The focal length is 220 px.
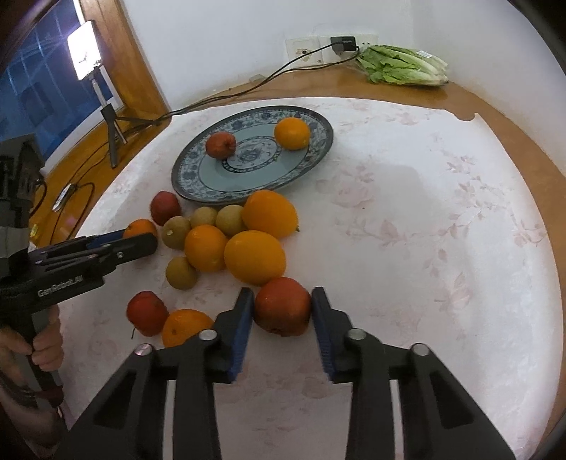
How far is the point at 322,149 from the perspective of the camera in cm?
18.5

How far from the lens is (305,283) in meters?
0.136

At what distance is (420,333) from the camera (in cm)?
10.2

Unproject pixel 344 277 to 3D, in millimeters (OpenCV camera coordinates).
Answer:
(39, 25, 133)

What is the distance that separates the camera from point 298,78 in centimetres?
38.6

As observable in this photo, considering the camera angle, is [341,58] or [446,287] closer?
[446,287]

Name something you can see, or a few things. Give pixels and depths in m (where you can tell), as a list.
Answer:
- blue-patterned plate (184, 184): 0.202 m
- red apple (283, 308): 0.104 m
- orange (292, 133): 0.186 m
- bagged lettuce (403, 67)
- lit lamp (85, 57)

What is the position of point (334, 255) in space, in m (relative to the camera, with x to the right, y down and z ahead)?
(0.035, 0.011, 0.143)

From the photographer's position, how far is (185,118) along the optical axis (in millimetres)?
365

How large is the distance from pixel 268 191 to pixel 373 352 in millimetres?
118

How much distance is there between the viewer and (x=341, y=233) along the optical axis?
15.1 cm

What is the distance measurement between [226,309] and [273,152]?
0.519ft

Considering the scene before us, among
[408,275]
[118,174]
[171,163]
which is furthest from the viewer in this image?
[118,174]

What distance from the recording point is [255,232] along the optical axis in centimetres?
13.3

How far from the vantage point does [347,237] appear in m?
0.148

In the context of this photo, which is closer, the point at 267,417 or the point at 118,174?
the point at 267,417

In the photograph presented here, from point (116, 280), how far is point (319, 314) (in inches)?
7.70

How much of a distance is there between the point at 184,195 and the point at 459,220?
236mm
